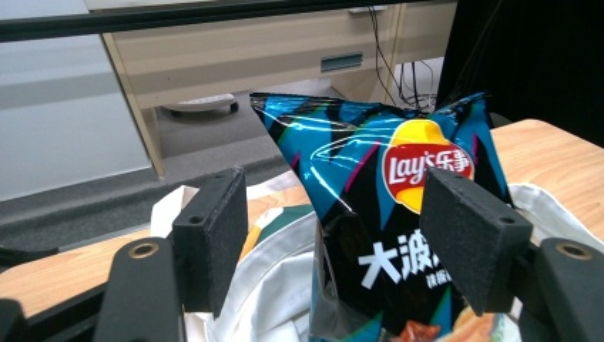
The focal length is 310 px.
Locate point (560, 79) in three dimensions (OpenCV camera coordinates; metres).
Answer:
(0.990, -0.354, 1.176)

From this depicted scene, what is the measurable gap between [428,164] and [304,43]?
48.13 inches

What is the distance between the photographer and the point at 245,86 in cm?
128.9

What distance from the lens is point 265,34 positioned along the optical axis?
1.188 metres

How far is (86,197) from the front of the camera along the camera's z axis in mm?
1238

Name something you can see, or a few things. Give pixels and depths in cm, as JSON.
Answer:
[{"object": "bag", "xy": [385, 214], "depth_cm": 15.9}]

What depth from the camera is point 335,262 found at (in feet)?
0.509

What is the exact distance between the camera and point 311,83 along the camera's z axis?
6.619 ft

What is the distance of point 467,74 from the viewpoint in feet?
4.289

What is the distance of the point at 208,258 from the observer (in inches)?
2.74

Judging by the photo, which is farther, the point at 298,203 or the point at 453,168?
the point at 298,203

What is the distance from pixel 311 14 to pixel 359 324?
1.264 metres

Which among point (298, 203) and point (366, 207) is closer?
point (366, 207)

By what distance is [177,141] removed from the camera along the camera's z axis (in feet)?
5.181

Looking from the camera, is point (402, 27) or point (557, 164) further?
point (402, 27)

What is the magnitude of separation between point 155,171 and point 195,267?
1394 mm

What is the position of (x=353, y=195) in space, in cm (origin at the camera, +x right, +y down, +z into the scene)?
(2.6, 1.2, 15.4)

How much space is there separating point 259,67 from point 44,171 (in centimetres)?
90.0
